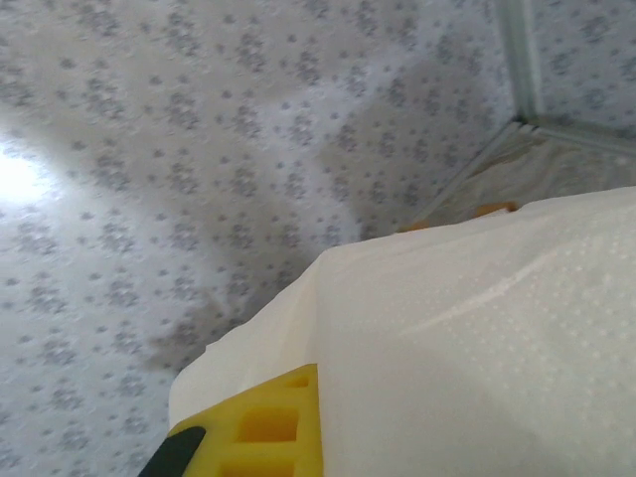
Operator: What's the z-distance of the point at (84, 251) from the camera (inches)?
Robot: 19.6 inches
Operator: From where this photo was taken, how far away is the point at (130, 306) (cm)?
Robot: 56.0 centimetres
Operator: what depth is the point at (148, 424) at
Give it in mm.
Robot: 665 millimetres
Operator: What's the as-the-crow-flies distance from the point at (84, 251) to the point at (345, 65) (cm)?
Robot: 44.3 centimetres
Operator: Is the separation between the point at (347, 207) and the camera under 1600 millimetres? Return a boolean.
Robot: true
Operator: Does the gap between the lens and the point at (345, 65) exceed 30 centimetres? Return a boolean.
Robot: true
